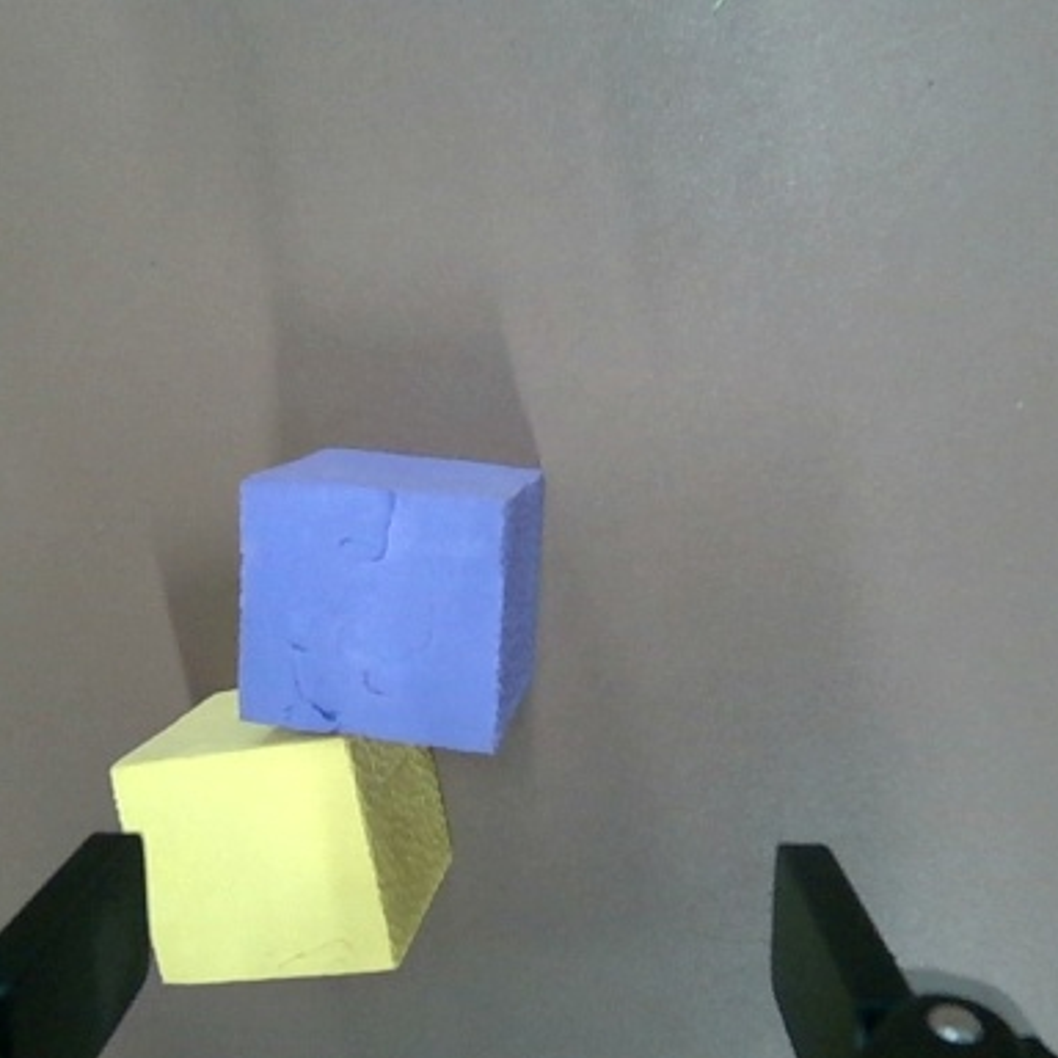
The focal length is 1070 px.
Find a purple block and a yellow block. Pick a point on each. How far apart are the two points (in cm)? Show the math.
Purple block: pixel (387, 602), depth ~ 24.4 cm
Yellow block: pixel (282, 869), depth ~ 25.7 cm
Gap across the image ~ 7.1 cm
Depth gap = 25.7 - 24.4 = 1.3 cm
Distance = sqrt(gap across the image**2 + depth gap**2) = sqrt(7.1**2 + 1.3**2) = 7.2 cm
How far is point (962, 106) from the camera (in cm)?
26.2
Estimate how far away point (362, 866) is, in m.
0.253
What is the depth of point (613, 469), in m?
0.289
